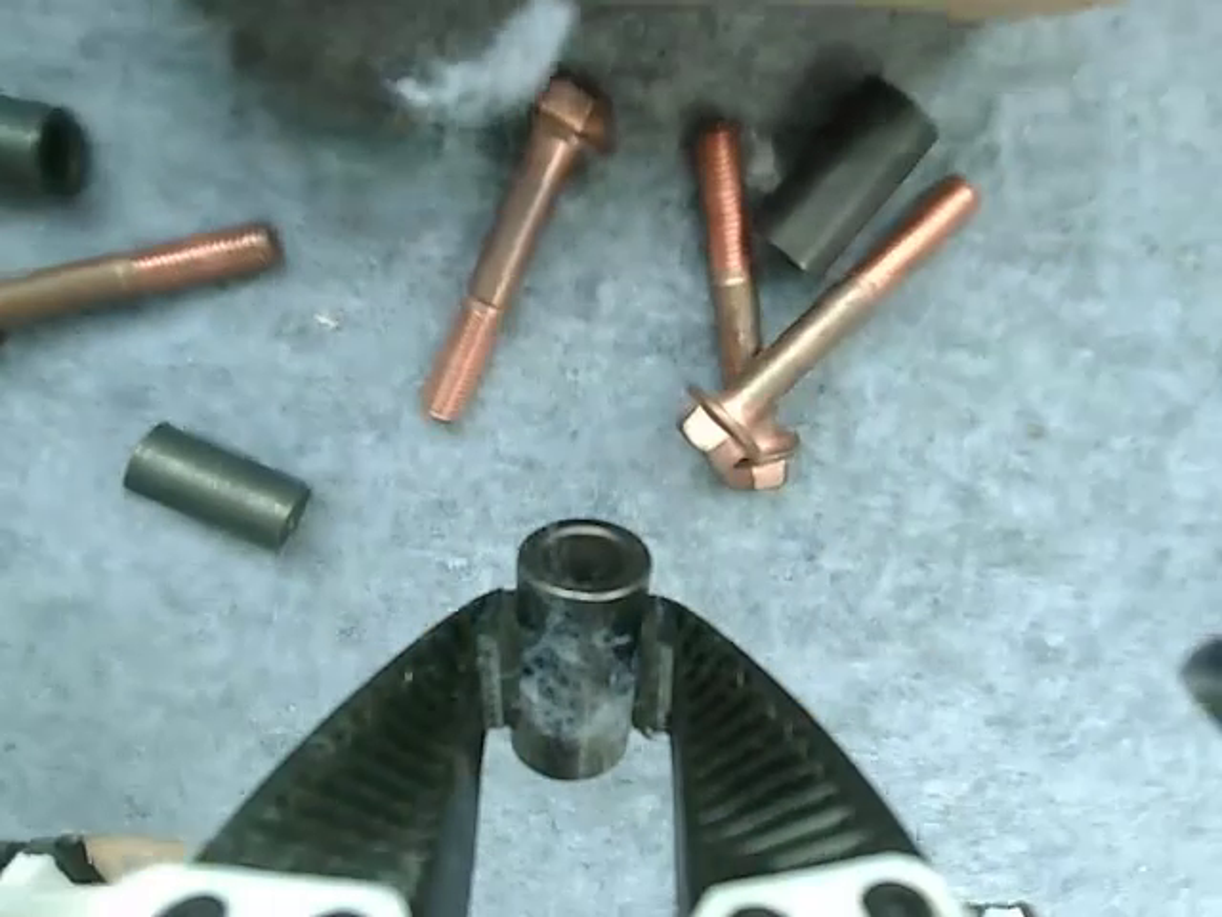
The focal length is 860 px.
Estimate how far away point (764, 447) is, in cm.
18.1
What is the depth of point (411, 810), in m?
0.085
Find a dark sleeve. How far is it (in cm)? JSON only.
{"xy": [583, 660], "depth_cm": 10.9}
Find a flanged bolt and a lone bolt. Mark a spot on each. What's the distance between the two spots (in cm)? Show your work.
Flanged bolt: pixel (831, 335), depth ≈ 16.9 cm
Lone bolt: pixel (512, 237), depth ≈ 17.0 cm
Gap across the image ≈ 6.6 cm
Depth gap = 17.0 - 16.9 = 0.1 cm
Total distance = sqrt(gap across the image^2 + depth gap^2) = sqrt(6.6^2 + 0.1^2) = 6.6 cm
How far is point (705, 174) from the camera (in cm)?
16.7
